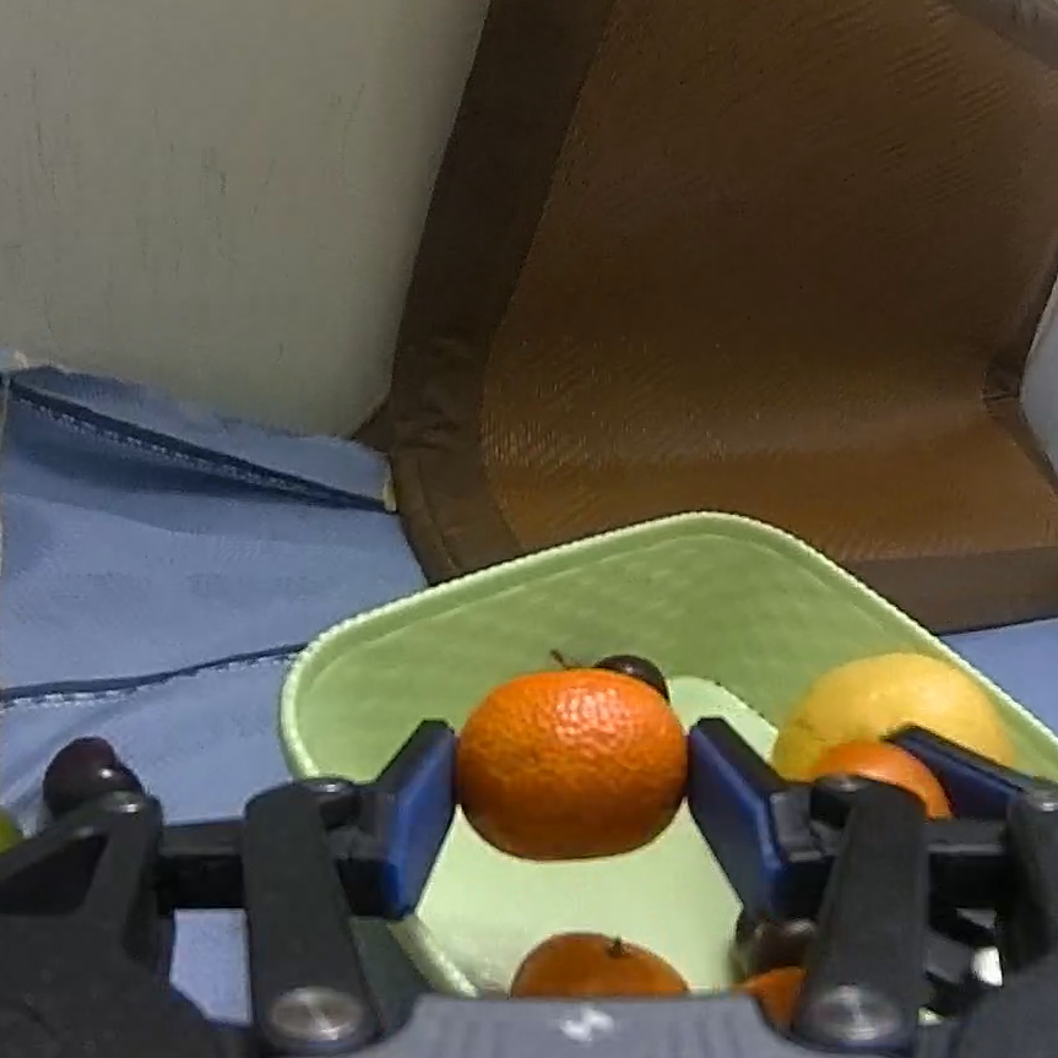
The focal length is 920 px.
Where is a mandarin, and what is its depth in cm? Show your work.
Position in the image: (570, 763)
Opposite edges: (457, 764), (687, 764)
Span in pixels = 687 - 457 = 230 px
Real span ~ 3.5 cm
Distance = focal length * real span / span in pixels = 920 * 3.5 / 230 = 14.0 cm
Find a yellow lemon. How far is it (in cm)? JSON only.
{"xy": [883, 705], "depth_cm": 20.1}
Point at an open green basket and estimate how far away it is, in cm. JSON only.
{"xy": [674, 582], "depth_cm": 26.8}
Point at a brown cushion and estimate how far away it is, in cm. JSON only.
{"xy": [785, 215], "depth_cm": 34.7}
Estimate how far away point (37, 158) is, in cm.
23.6
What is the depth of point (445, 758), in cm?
13.3
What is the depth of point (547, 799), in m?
0.13
